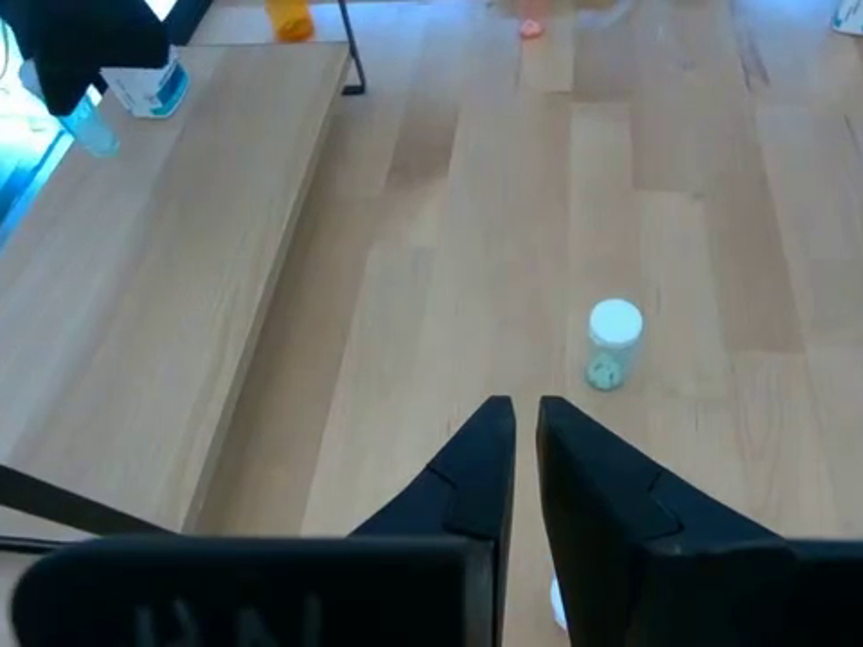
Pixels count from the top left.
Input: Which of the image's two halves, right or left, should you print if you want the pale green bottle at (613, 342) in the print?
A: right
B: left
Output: A
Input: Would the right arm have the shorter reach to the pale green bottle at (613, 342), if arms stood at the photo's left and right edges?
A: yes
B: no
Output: A
